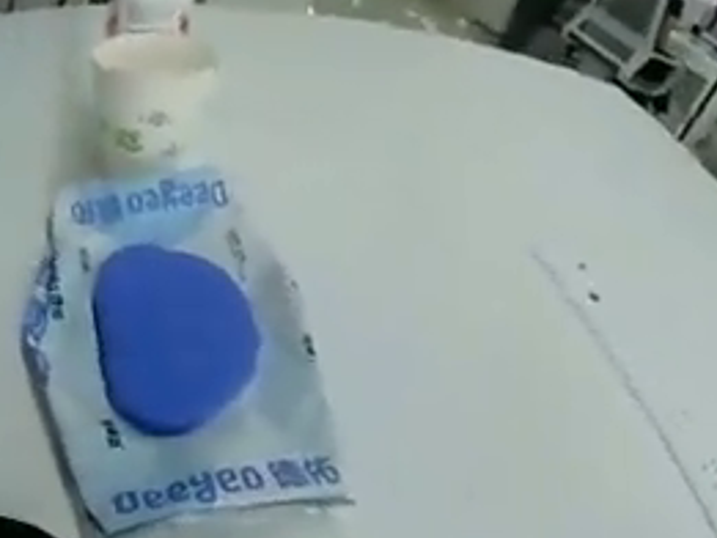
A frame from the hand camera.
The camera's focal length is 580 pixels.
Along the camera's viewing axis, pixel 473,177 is 18.9 in out.
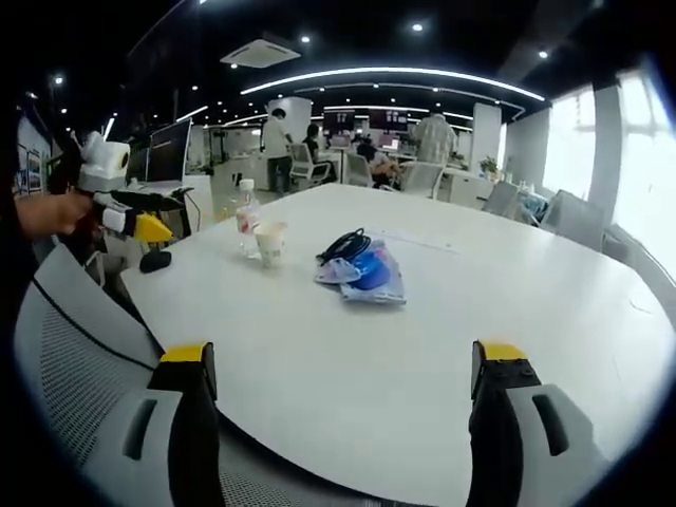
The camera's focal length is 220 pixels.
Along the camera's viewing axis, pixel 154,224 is 7.0 in out.
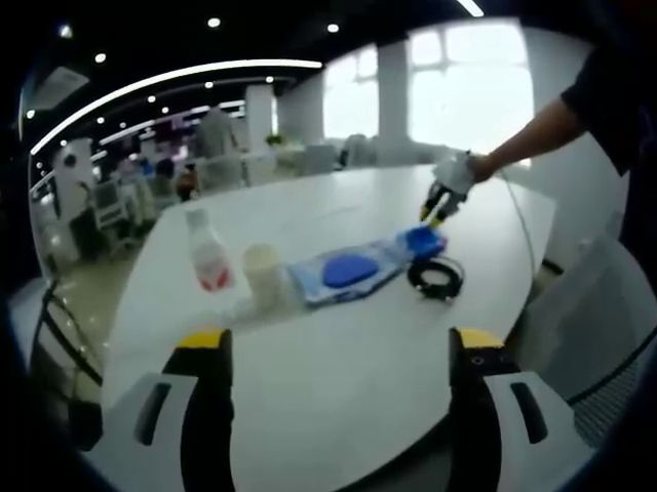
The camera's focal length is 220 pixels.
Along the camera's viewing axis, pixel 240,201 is 32.7 in out.
